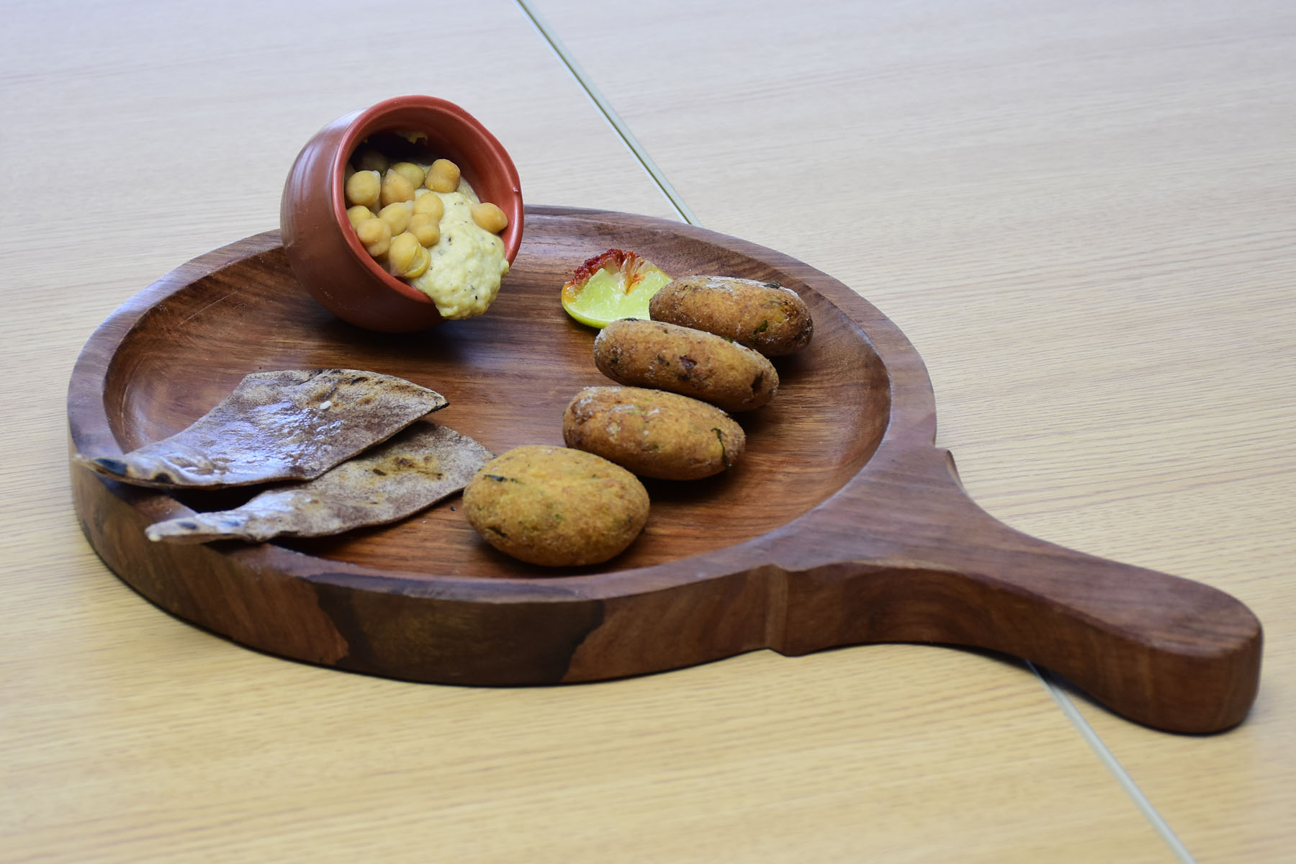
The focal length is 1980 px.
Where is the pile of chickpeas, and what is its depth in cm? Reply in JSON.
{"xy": [405, 209], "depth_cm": 68.9}
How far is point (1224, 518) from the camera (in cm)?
60.7
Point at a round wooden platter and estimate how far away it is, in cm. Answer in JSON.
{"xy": [703, 543], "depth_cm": 58.7}
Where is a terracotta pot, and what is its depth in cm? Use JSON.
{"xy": [333, 231], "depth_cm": 66.8}
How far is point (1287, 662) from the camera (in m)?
0.550
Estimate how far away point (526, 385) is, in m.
0.682
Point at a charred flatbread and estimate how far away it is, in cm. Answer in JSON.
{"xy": [278, 429], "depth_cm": 61.4}
